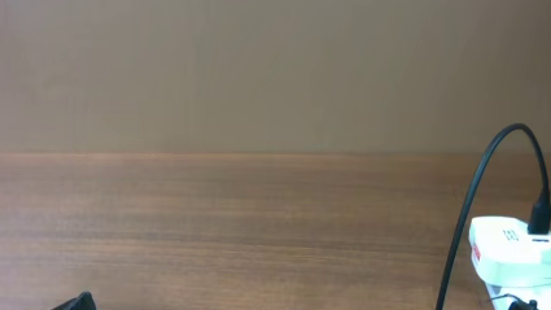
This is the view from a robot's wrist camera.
Give the depth of the spot at <87, 219> relative to the camera. [mm] A rough figure will do.
510 mm
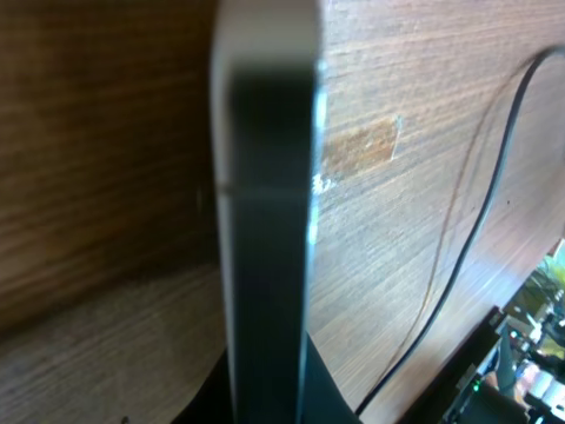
Give the depth of the spot at <143, 171> relative to the camera. [mm] A rough figure will do.
80 mm
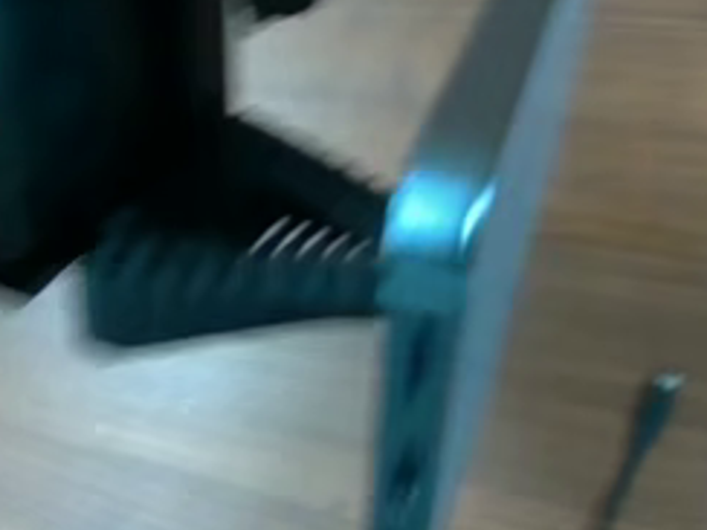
Give the depth of the spot at <305, 1> relative to the camera. [mm] A rough figure will do.
242 mm
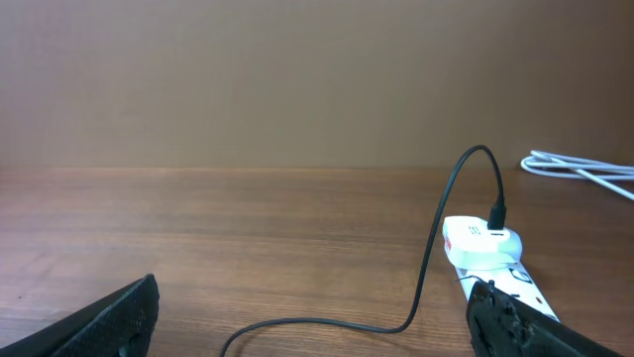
Give the depth of the spot at <532, 100> relative to the camera. [mm] A rough figure will do.
552 mm
